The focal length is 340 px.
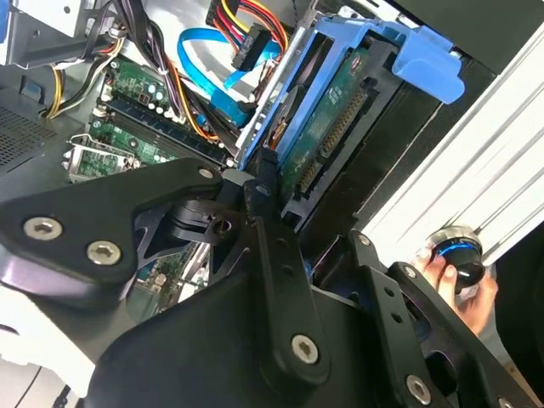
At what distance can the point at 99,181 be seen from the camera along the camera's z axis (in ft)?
0.271

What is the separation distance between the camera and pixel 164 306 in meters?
0.429

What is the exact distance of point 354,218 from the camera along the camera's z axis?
11.9cm

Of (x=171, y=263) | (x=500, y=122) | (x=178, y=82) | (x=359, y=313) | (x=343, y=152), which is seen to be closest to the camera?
(x=359, y=313)

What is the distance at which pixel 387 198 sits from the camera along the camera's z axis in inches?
8.66

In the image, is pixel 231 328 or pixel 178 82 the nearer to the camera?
pixel 231 328

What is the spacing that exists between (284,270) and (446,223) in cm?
42.1

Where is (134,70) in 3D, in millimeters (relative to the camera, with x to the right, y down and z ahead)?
(-139, -135, 344)

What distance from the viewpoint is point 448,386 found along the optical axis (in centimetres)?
8.8

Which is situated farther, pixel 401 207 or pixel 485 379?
pixel 401 207

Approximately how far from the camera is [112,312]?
2.59 inches

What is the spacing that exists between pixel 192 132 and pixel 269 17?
0.161 m

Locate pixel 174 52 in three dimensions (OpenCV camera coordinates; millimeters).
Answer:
(-99, -156, 347)

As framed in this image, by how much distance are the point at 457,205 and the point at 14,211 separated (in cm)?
45.7

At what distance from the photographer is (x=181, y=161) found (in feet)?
0.357

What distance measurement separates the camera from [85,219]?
70 mm

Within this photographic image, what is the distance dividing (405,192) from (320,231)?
331mm

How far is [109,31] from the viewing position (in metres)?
0.294

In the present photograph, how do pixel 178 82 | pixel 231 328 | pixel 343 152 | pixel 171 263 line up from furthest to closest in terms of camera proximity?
pixel 171 263
pixel 178 82
pixel 343 152
pixel 231 328

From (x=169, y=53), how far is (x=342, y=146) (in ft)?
0.999

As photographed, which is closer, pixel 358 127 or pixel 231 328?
pixel 231 328

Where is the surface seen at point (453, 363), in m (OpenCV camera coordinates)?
(0.050, 0.044, 0.091)

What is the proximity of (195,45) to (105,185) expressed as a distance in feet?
1.004
